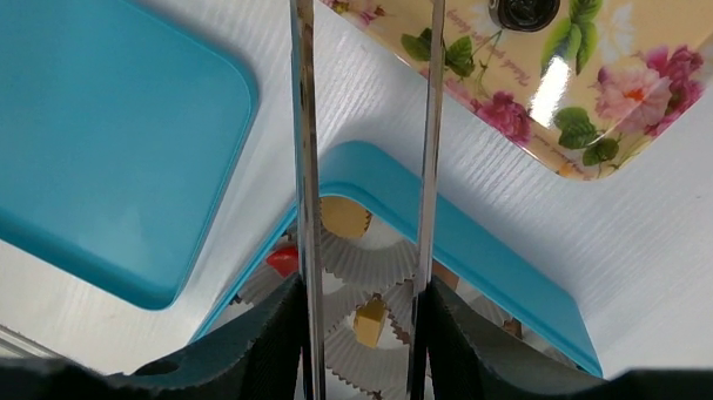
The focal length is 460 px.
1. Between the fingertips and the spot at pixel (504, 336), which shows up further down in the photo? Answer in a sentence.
The spot at pixel (504, 336) is further down in the photo.
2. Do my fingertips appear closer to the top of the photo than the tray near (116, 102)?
No.
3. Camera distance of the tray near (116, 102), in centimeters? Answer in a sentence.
The tray near (116, 102) is at a depth of 25.0 centimetres.
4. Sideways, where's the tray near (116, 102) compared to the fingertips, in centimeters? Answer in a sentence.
The side-to-side move that centers the gripper on the tray near (116, 102) is 13.8 centimetres left.
